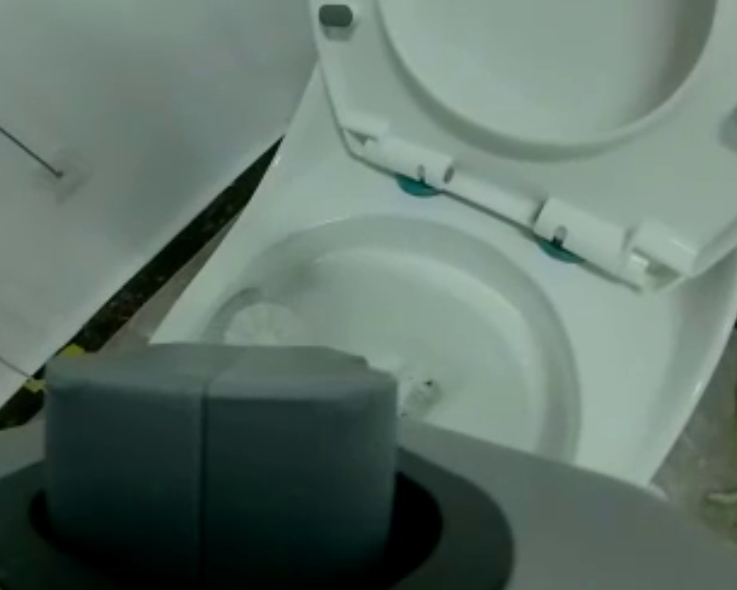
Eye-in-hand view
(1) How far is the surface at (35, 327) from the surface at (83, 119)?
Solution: Around 476 mm.
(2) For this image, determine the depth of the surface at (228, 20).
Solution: Around 645 mm.
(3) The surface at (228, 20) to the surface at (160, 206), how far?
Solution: Around 480 mm.
